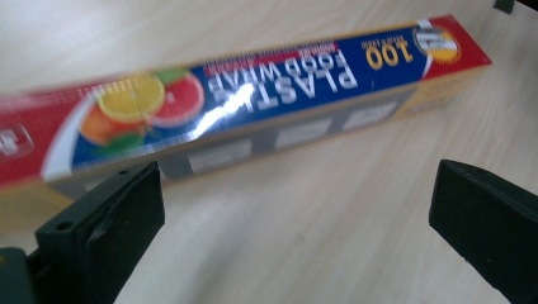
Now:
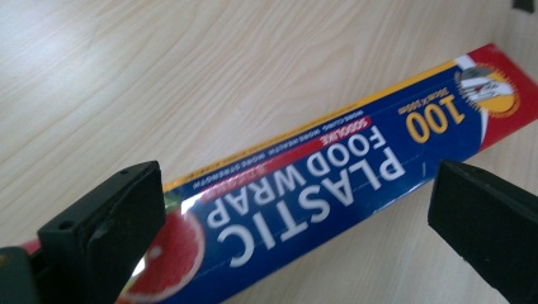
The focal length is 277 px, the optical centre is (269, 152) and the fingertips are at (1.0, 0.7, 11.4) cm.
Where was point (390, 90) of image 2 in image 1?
[360, 33]
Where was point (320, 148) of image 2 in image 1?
[295, 56]
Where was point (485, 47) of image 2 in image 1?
[444, 14]
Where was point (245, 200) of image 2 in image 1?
[236, 77]
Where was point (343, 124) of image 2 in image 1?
[316, 45]
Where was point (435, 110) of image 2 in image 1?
[390, 49]
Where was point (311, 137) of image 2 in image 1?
[291, 49]
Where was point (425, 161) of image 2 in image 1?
[374, 80]
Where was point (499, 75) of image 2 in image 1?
[448, 35]
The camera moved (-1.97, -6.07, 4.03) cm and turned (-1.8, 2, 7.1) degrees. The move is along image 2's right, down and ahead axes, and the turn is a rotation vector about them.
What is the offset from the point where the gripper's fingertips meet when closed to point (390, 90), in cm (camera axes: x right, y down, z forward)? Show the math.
Same point in image 1: (360, 33)
Lens distortion: small
Corrected for the turn = (360, 33) rotated by (1.8, -2, -7.1) degrees = (335, 14)
Parallax in y = 14 - 90 = -76 px
Pixels from centre = 14 - 152 = -138 px
Depth = (focal length * move down - pixels from centre * move ahead) / parallax = (277 * (-6.07) - (-138) * 4.03) / (-76) = (-1681.39 - (-556.14)) / (-76) = -1125.25 / (-76) = 14.8 cm
Right of the camera = (x - centre x) * depth / focal length = (390 - 269) * 14.8 / 277 = 6.5 cm
Down from the camera = (y - centre y) * depth / focal length = (90 - 152) * 14.8 / 277 = -3.3 cm
Offset = (right, down, depth) - fingertips = (6.5, -3.3, 14.8) - (1.0, 0.7, 11.4) = (5.5, -4.0, 3.4) cm
Between the fingers? no
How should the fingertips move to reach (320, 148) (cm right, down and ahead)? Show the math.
Same point in image 1: (295, 56)
Lens distortion: small
Corrected for the turn = (295, 56) rotated by (1.8, -2, -7.1) degrees = (273, 44)
Parallax in y = 44 - 148 = -104 px
Pixels from centre = 44 - 152 = -108 px
Depth = (focal length * move down - pixels from centre * move ahead) / parallax = (277 * (-6.07) - (-108) * 4.03) / (-104) = (-1681.39 - (-435.24)) / (-104) = -1246.15 / (-104) = 12.0 cm
Right of the camera = (x - centre x) * depth / focal length = (320 - 269) * 12.0 / 277 = 2.2 cm
Down from the camera = (y - centre y) * depth / focal length = (148 - 152) * 12.0 / 277 = -0.2 cm
Offset = (right, down, depth) - fingertips = (2.2, -0.2, 12.0) - (1.0, 0.7, 11.4) = (1.2, -0.9, 0.6) cm
Between the fingers? maybe
